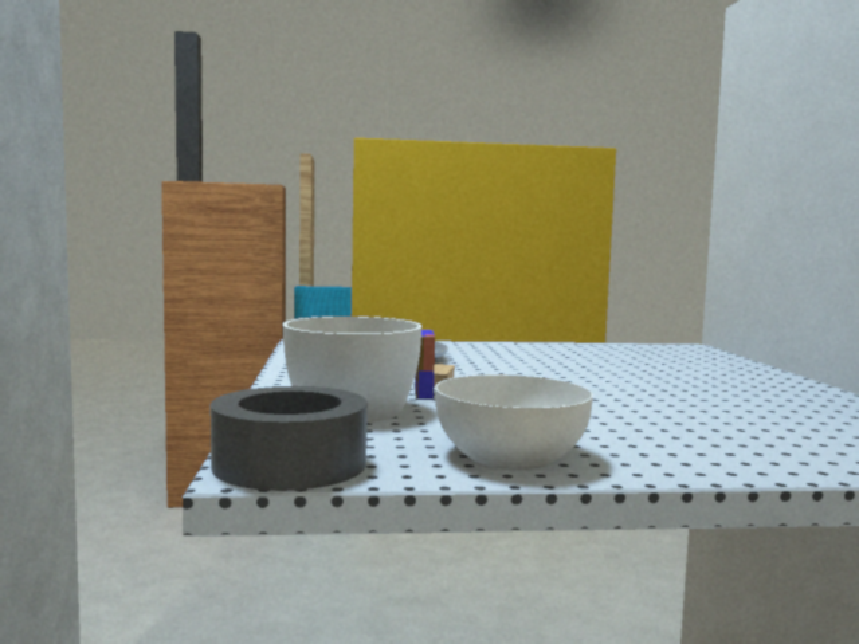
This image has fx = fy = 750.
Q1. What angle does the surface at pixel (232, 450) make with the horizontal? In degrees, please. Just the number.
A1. 90

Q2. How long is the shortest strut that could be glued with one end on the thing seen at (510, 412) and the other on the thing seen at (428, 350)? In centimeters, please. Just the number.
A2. 14.0

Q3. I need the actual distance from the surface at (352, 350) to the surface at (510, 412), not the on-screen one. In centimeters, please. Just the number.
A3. 18.5

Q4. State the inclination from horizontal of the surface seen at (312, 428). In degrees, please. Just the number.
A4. 90

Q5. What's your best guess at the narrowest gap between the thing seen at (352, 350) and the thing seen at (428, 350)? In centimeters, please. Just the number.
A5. 1.6

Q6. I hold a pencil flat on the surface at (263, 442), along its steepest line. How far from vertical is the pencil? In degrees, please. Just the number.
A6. 0

